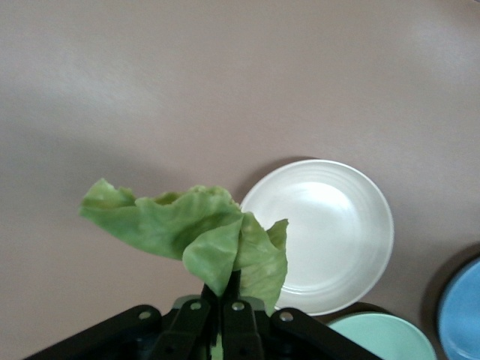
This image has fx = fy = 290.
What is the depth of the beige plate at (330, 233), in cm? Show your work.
True span ≈ 19.6 cm
Opposite edges: (298, 161), (350, 304)
Apparent span = √((350 − 298)² + (304 − 161)²) = 152 px
Depth = focal length × true span / apparent span = 290 × 19.6 / 152 = 37.4 cm
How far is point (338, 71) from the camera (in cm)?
34.7
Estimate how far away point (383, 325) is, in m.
0.387
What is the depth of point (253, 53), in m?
0.338
